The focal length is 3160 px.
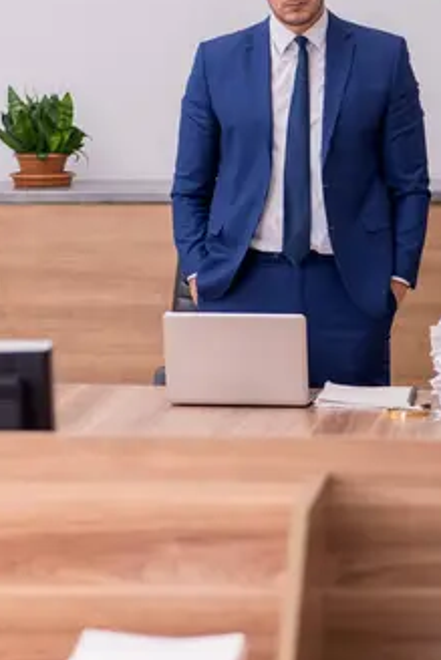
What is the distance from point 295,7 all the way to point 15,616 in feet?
11.6

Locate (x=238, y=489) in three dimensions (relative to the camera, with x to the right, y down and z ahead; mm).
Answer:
(24, 210, 4148)

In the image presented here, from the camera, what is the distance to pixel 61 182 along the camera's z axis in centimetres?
1039

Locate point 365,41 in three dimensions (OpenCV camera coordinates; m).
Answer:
(0.35, -0.70, 7.66)

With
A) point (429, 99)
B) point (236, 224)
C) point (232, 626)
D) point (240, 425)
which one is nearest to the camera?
point (232, 626)

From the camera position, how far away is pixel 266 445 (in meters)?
4.22

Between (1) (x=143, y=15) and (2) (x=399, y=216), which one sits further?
(1) (x=143, y=15)

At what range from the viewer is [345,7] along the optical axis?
10887 mm

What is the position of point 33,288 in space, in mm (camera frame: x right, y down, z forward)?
(-600, -132, 10126)

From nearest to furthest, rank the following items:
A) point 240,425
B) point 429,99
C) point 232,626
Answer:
point 232,626, point 240,425, point 429,99

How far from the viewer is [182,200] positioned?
7.78m

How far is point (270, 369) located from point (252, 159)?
1.46m

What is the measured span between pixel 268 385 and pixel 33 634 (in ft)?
7.24

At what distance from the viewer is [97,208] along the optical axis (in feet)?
33.0

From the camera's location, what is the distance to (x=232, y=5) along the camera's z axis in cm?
1095

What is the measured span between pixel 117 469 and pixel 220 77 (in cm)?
354

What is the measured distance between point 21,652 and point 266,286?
360cm

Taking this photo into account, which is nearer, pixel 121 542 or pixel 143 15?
pixel 121 542

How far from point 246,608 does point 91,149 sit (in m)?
7.18

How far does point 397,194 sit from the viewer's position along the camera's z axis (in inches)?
305

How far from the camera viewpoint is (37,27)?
36.3ft

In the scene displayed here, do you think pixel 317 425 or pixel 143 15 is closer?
pixel 317 425

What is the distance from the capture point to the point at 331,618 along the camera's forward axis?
4069mm
